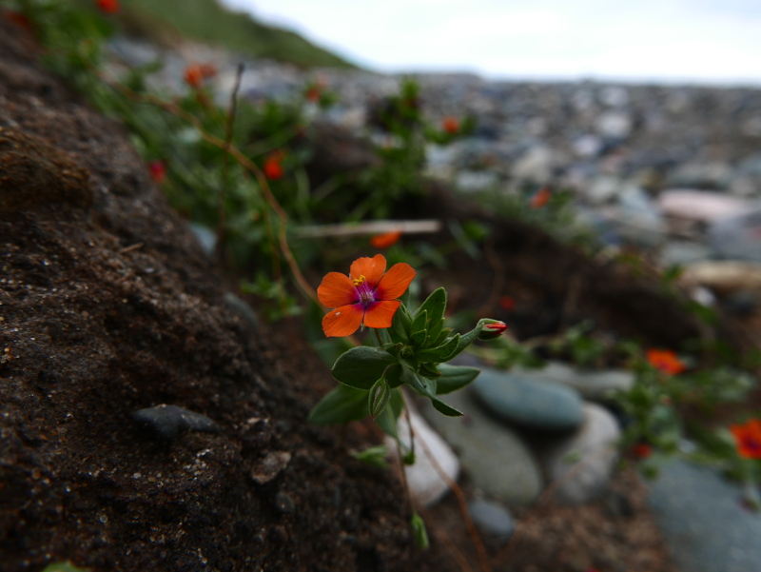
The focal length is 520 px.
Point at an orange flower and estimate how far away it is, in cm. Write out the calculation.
Location: (362, 295)
Endpoints: (322, 320), (411, 266)
Size in pixels = √((411 − 322)² + (320 − 266)²) = 104 px
Real size ≈ 1.2 cm
Distance = focal length × real size ÷ size in pixels = 520 × 1.2 ÷ 104 = 6.0 cm
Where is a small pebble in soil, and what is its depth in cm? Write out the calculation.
Location: (172, 421)
Endpoints: (131, 416), (218, 427)
Size in pixels = √((218 − 131)² + (427 − 416)²) = 88 px
Real size ≈ 1.0 cm
Distance = focal length × real size ÷ size in pixels = 520 × 1.0 ÷ 88 = 5.9 cm
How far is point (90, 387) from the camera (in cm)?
5.8
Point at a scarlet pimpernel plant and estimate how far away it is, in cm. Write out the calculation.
Location: (395, 345)
Endpoints: (366, 258), (395, 437)
Size in pixels = √((395 − 366)² + (437 − 258)²) = 181 px
Real size ≈ 2.1 cm
Distance = focal length × real size ÷ size in pixels = 520 × 2.1 ÷ 181 = 6.0 cm
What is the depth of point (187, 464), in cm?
5.9
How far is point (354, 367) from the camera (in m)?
0.06
